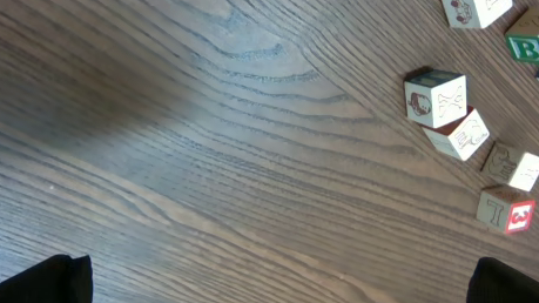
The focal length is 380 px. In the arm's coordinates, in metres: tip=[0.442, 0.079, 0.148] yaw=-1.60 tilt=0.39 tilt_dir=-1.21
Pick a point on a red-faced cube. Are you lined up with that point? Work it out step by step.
Red-faced cube: at (505, 204)
Spot straight below the gripper: (174, 125)
Gap right in the picture: about 0.274 m
Gap up in the picture: about -0.087 m
Picture right, in the arm's axes = (cos(yaw), sin(yaw)) = (cos(-1.60), sin(-1.60)) = (-0.029, -1.000)
Picture up, in the arm's axes = (-sin(yaw), cos(yaw)) = (1.000, -0.029)
Move = gap right * picture right + gap up * picture up = 0.274 * (-0.029, -1.000) + (-0.087) * (1.000, -0.029) = (-0.095, -0.271) m
New position = tip + move = (0.442, 0.079) + (-0.095, -0.271) = (0.347, -0.192) m
Distance to move = sqrt((-0.095)^2 + (-0.271)^2) = 0.287 m
Lined up (within 0.02 m)? 0.287 >= 0.02, so no
